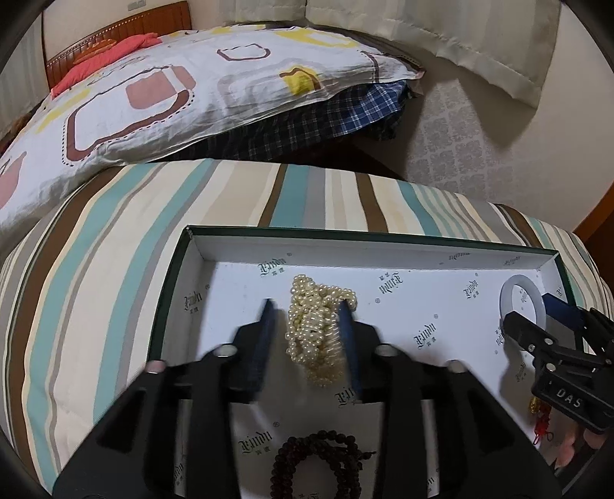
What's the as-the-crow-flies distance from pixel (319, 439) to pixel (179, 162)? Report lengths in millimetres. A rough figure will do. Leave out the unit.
287
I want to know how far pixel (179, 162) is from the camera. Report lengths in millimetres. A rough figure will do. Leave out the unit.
234
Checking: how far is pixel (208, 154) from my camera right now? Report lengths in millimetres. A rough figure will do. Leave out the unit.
358
